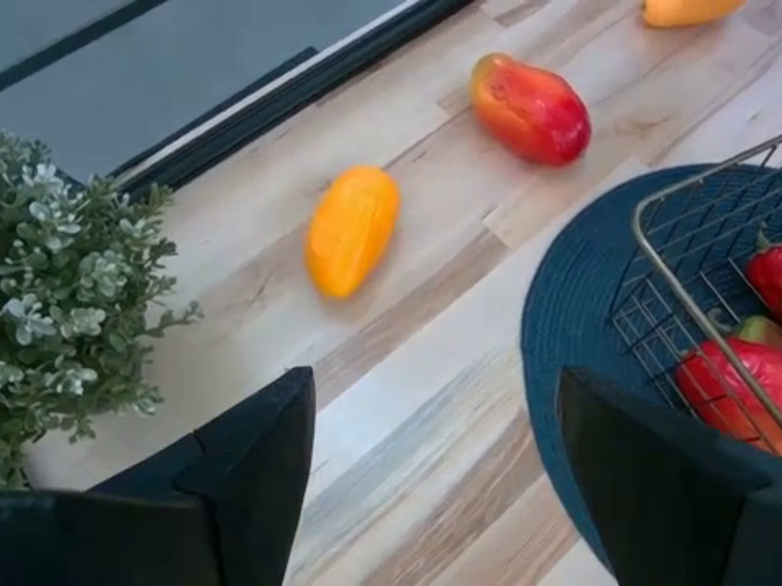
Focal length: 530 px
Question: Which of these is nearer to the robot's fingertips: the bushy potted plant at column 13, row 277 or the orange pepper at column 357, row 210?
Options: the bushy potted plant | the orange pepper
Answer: the bushy potted plant

